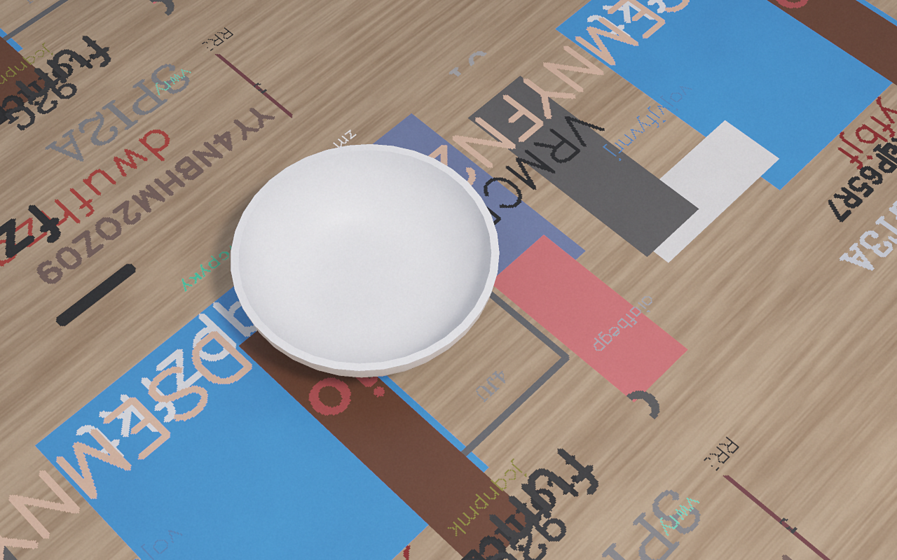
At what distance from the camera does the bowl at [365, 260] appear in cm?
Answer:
54.8 centimeters
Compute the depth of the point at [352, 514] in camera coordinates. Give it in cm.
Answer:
49.5 centimeters
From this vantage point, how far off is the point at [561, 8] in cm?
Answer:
62.4 centimeters
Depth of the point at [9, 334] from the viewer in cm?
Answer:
53.4 centimeters
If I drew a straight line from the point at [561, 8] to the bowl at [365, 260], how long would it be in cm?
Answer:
16.4 centimeters
